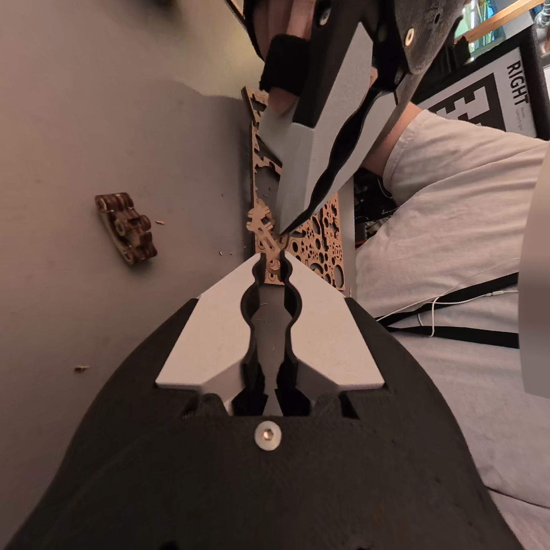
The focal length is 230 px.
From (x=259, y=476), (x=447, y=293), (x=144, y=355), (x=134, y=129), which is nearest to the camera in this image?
(x=259, y=476)

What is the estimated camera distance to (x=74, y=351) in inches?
3.59

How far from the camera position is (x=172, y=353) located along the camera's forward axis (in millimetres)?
73

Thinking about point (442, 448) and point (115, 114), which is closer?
point (442, 448)

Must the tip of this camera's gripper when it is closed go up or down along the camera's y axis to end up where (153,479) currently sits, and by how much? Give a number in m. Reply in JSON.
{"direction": "down", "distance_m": 0.054}

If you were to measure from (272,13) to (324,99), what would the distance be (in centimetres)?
7.7

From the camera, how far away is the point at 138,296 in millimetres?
112

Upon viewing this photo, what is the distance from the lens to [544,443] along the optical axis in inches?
7.70

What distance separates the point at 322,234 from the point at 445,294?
161mm

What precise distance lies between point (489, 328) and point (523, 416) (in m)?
0.08

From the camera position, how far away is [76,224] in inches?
3.82

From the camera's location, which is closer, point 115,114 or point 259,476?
point 259,476

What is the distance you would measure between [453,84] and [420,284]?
24.40 inches

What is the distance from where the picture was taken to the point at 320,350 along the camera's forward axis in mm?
74

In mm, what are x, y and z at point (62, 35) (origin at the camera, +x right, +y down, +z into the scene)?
(-94, -106, 102)

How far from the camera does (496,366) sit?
227 millimetres

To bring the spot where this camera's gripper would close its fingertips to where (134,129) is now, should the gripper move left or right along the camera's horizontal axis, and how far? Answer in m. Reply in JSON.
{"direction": "left", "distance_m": 0.073}

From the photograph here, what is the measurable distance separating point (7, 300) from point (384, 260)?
14.08 inches

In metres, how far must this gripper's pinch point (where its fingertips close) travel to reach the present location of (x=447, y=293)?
0.23

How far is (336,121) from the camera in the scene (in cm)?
11.6

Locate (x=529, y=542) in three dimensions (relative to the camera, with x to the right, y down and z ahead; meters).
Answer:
(0.201, 0.211, 0.182)

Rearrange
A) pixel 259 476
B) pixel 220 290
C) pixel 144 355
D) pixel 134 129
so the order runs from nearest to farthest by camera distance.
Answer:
pixel 259 476, pixel 144 355, pixel 220 290, pixel 134 129

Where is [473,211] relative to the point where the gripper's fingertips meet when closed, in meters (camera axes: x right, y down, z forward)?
(0.246, -0.064, 0.133)

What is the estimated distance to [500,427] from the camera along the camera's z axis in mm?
213

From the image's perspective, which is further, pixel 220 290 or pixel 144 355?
pixel 220 290

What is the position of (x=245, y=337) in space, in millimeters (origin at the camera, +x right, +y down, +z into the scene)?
(-10, 21, 78)

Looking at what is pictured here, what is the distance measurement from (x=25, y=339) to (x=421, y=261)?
0.36 meters
